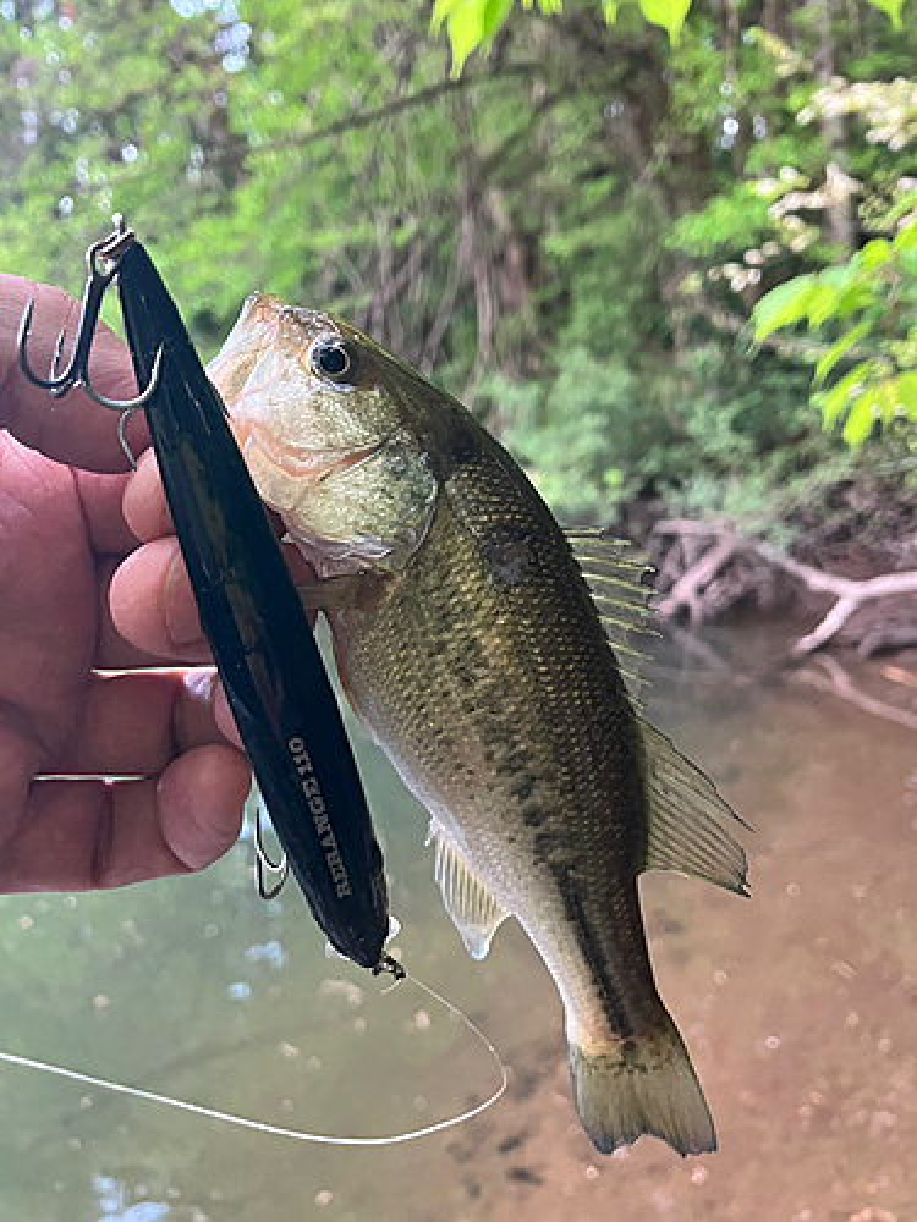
Q: Is the gap between the camera and the black fishing lure at 240,604 smaller than 3 inches?
A: No.
Q: How much distance separates the camera from the treble hook at 86,336?
A: About 5.5 inches.
Q: Which of pixel 59,617 and the fish is the camera farther from?
A: Pixel 59,617.
Q: Checking: how far is pixel 15,394 from my camera right now?
A: About 7.0 inches.
Q: Find out if pixel 434,443 is farther than 5 inches from the camera
A: Yes.
